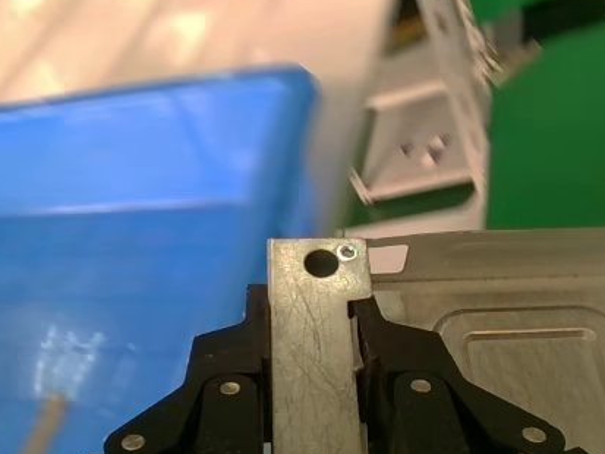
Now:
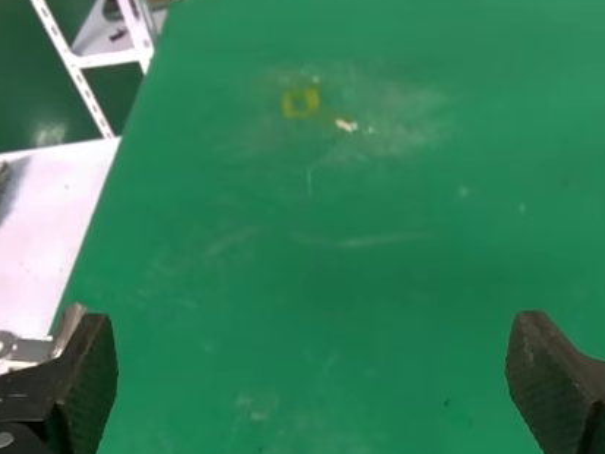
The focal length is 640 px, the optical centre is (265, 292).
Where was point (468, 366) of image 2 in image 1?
out of view
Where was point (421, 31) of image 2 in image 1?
out of view
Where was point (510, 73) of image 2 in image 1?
out of view
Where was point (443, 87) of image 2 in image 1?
out of view
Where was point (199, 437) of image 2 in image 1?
out of view
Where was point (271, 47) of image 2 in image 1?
out of view
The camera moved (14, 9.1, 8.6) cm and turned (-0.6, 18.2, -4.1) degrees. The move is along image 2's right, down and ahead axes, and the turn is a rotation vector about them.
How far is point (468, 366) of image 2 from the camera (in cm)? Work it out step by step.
Same point in image 1: out of view, so can't triangulate
Estimated depth ~ 36.4 cm
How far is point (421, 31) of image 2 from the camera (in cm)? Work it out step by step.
Same point in image 1: out of view, so can't triangulate
Estimated depth ~ 57.8 cm
